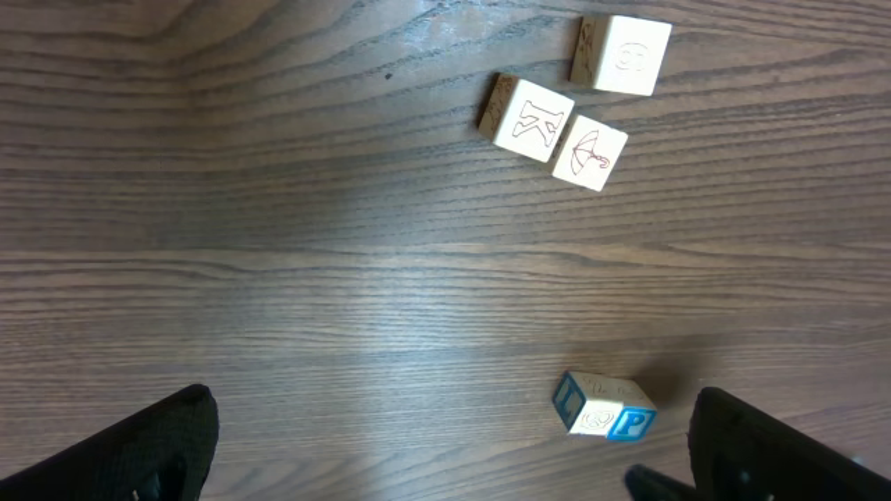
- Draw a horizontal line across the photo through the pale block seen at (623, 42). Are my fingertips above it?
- No
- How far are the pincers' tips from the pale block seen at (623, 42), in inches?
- Approximately 6.9 in
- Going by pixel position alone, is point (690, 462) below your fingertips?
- Yes
